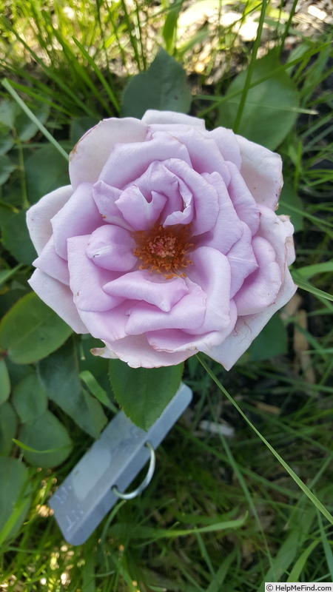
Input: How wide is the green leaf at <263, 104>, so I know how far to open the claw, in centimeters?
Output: 4.1 cm
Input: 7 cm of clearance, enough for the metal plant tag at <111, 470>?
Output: yes
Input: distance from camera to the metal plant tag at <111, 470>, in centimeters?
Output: 29.6 cm
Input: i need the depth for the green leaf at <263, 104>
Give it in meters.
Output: 0.286 m
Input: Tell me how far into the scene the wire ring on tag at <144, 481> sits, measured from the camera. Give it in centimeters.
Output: 28.1 cm
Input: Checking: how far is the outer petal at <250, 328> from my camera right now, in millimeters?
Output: 226 mm
